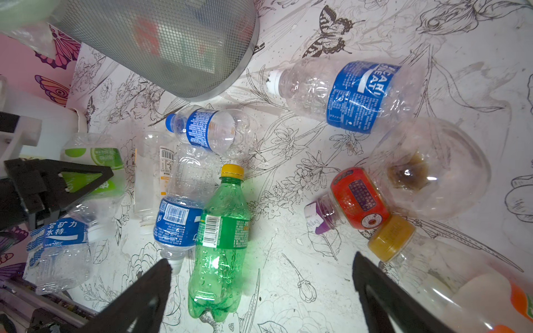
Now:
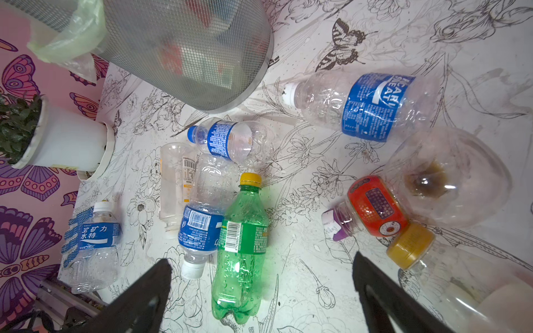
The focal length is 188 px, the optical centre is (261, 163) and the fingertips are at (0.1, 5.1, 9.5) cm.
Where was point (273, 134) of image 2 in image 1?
[257, 124]
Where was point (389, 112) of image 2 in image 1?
[374, 102]
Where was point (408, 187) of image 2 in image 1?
[391, 179]
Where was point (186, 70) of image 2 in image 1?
[165, 51]
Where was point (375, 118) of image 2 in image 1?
[360, 108]
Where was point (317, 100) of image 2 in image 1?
[302, 89]
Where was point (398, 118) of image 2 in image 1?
[383, 108]
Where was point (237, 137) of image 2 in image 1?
[219, 127]
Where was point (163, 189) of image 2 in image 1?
[138, 181]
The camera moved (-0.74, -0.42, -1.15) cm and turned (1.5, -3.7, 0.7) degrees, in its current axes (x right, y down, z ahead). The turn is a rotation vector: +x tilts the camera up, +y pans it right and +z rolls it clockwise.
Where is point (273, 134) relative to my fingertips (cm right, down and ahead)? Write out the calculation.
Same point in image 1: (257, 124)
Lens distortion: small
With the camera's turn undone = (257, 124) rotated by (-1.5, 3.7, -0.7) degrees = (269, 129)
Shift in y = 129 − 134 = -5 px, too small to triangulate
Depth ≈ 29.6 cm
Right of the camera ≈ 1.9 cm
Down from the camera ≈ -4.2 cm
Offset = (right, down, depth) − fingertips = (1.9, -4.2, 29.6) − (0.1, 5.1, 9.5) = (1.8, -9.3, 20.1) cm
Would the fingertips close on that exact spot? no
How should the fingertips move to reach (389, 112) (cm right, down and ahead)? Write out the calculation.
Same point in image 1: (374, 102)
Lens distortion: small
With the camera's turn undone = (374, 102) rotated by (-1.5, 3.7, -0.7) degrees = (389, 103)
Shift in y = 103 − 112 = -9 px, too small to triangulate
Depth ≈ 17.7 cm
Right of the camera ≈ 12.1 cm
Down from the camera ≈ -4.4 cm
Offset = (right, down, depth) − fingertips = (12.1, -4.4, 17.7) − (0.1, 5.1, 9.5) = (12.0, -9.5, 8.2) cm
Would the fingertips close on that exact spot? no
